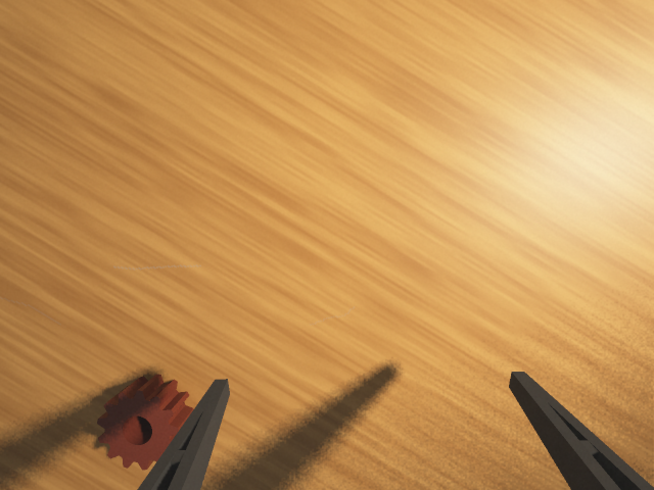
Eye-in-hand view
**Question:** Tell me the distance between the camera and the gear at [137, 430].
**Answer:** 134 mm.

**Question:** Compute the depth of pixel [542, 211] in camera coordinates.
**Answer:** 130 mm.

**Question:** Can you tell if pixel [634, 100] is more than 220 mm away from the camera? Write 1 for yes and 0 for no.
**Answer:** 0

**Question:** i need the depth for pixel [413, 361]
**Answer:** 136 mm.

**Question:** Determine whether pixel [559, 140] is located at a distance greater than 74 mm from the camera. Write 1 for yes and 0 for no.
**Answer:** 1

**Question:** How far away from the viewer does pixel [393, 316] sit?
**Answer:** 135 mm.

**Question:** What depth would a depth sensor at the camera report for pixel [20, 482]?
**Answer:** 144 mm.

